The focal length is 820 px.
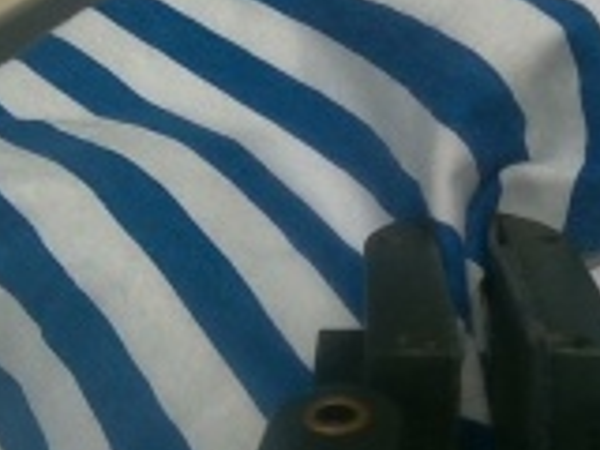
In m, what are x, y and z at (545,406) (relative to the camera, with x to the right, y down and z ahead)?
(0.023, 0.017, 0.072)

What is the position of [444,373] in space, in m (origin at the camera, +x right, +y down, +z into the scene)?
(0.014, 0.014, 0.075)

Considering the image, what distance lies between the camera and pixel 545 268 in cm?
8.7

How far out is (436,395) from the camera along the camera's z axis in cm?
7.5

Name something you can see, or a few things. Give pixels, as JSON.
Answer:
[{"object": "hem", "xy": [478, 256]}]

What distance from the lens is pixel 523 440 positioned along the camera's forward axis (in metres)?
0.076

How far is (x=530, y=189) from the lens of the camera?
0.121m

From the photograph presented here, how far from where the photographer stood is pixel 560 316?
77mm

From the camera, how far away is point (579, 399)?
71 mm

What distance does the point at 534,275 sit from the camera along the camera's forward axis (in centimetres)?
8.6

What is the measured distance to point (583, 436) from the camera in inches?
2.82
